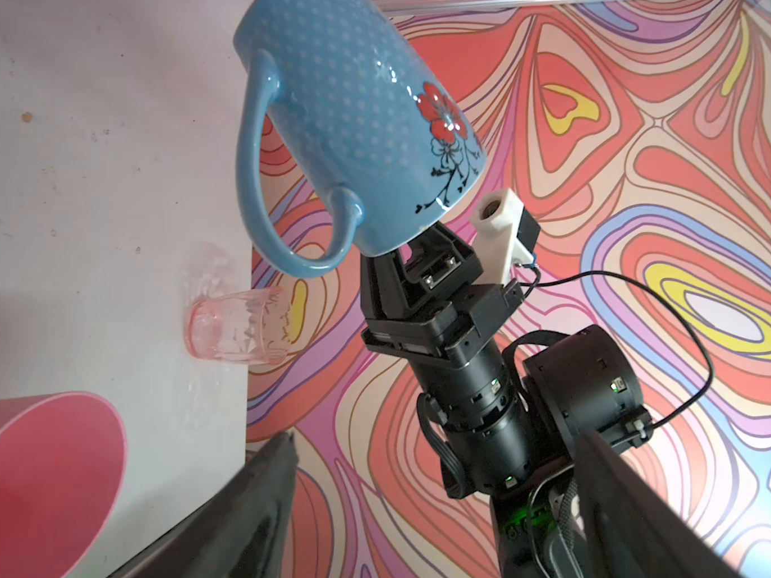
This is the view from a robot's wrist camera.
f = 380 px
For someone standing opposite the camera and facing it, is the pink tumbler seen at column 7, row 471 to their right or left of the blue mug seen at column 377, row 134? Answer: right
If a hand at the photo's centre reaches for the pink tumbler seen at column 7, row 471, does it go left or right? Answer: left
